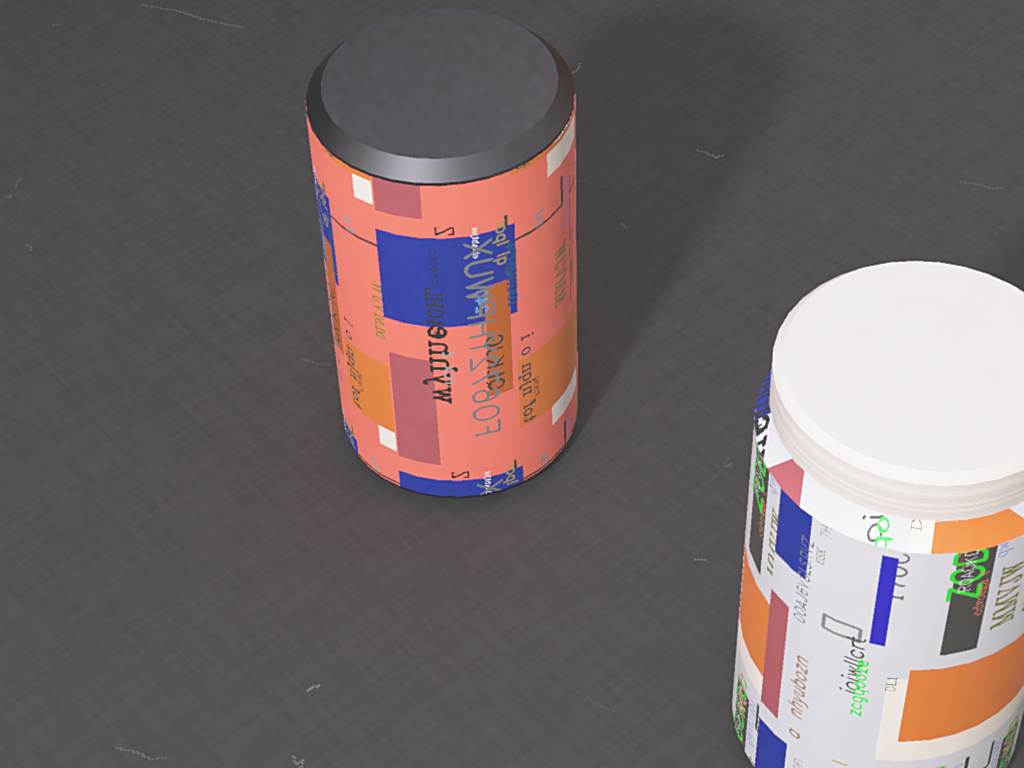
[INFO] foreground pick, the can @ column 449, row 247 vs the jar @ column 887, row 527: jar
[INFO] pixel column 925, row 257 distance from viewpoint (centimeters): 66.7
[INFO] deeper of pixel column 804, row 45 and pixel column 405, row 383: pixel column 804, row 45
[INFO] pixel column 860, row 434 depth from viewpoint (centimeters): 44.5
[INFO] pixel column 455, row 502 distance from viewpoint (centimeters): 60.6
[INFO] sensor-to-pixel column 461, row 414 distance (centimeters): 57.7
